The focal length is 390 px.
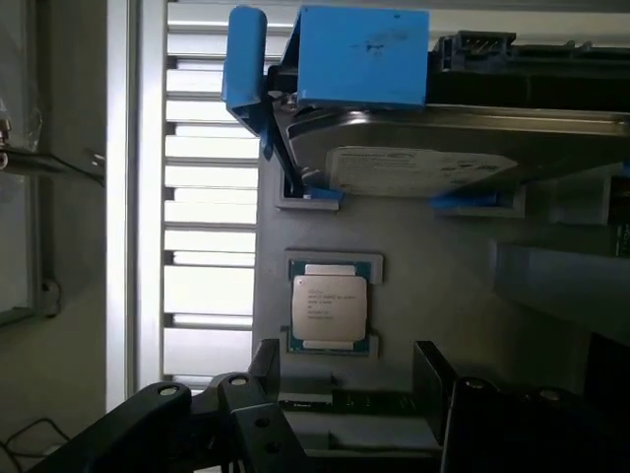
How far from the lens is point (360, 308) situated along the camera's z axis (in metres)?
0.221

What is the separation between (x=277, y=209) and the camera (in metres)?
0.232

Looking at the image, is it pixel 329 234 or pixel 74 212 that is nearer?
pixel 329 234

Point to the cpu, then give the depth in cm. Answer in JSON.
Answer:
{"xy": [330, 301], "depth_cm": 22.1}

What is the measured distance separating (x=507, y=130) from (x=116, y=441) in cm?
10.5

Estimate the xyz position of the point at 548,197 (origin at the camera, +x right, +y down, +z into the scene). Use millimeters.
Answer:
(139, -26, 228)

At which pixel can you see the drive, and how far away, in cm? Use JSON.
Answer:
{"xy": [423, 168], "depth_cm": 13.6}

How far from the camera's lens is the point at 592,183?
0.201 m

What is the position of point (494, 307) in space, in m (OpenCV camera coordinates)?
(0.108, 0.040, 0.231)

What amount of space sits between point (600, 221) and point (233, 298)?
207mm

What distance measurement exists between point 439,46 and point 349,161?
5.0 centimetres

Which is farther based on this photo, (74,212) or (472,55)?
(74,212)

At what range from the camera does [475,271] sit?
9.07 inches

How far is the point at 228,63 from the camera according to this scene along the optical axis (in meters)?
0.074

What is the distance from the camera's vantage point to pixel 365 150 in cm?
11.4

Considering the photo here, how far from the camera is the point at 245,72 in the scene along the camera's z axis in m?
0.074

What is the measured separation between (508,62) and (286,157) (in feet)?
0.265

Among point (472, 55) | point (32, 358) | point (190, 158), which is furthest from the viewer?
point (32, 358)

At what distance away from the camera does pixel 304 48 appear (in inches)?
3.04
